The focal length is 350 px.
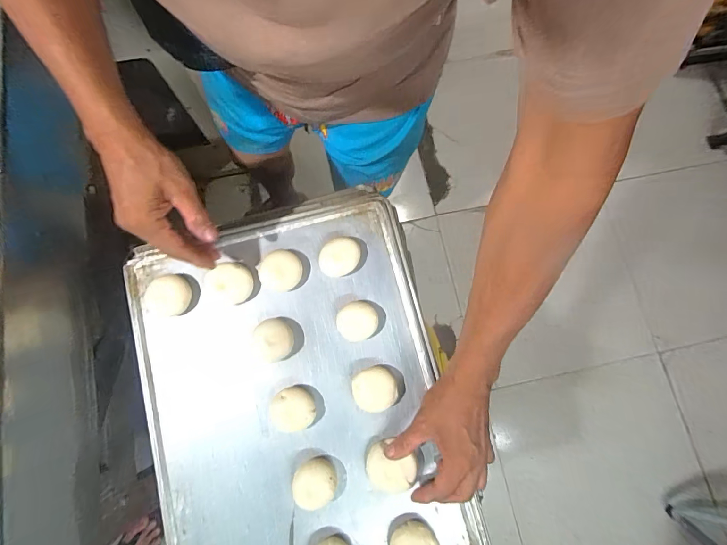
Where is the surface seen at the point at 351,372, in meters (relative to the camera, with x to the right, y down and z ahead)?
(-0.015, 0.120, 0.426)

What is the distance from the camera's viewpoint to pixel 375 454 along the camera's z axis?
0.402 metres

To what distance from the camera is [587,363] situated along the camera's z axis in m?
1.146

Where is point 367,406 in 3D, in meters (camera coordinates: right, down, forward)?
(0.004, 0.152, 0.401)

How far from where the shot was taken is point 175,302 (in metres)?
0.420

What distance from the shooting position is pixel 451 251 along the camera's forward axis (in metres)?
1.176

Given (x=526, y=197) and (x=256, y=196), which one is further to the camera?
(x=256, y=196)

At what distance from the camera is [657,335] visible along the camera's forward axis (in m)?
1.088

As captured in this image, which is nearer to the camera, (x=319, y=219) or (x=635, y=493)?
(x=319, y=219)

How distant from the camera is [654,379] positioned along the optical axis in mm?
1077

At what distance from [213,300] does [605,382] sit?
47.59 inches

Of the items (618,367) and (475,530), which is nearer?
(475,530)

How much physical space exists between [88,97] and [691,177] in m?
1.838

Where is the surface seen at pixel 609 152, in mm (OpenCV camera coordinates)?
(158, -77, 227)

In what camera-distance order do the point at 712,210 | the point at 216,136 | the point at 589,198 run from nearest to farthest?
the point at 589,198, the point at 216,136, the point at 712,210

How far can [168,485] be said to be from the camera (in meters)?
0.392

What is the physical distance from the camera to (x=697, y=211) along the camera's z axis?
131.9 centimetres

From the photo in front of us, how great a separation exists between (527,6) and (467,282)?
3.266 feet

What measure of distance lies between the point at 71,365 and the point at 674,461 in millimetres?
1441

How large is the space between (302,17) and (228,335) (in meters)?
0.338

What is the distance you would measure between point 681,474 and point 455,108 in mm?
1287

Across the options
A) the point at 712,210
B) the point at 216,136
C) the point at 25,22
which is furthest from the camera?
the point at 712,210

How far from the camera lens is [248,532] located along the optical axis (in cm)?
38.9
